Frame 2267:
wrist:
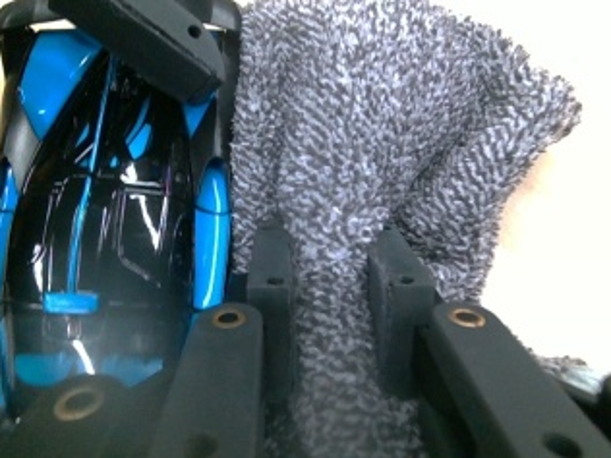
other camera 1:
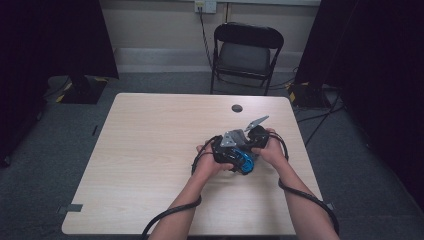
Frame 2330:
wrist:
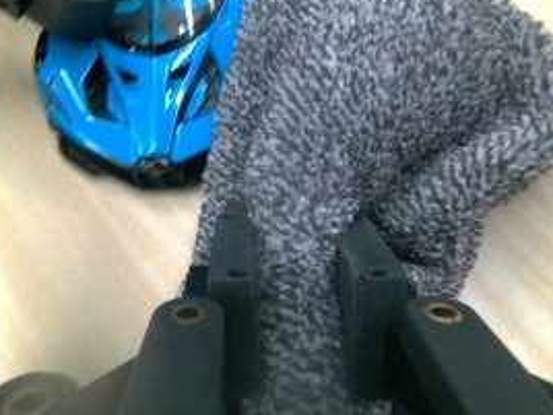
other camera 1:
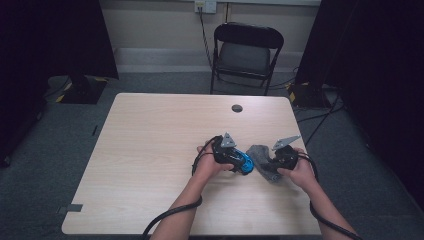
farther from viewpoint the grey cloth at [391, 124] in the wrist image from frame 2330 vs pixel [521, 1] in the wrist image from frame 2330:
Pixel [521, 1] in the wrist image from frame 2330.
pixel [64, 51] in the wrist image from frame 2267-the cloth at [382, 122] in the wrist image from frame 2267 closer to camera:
The cloth at [382, 122] in the wrist image from frame 2267.
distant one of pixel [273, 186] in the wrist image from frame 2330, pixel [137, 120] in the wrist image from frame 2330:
Pixel [137, 120] in the wrist image from frame 2330.
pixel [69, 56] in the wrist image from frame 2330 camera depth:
121 millimeters.
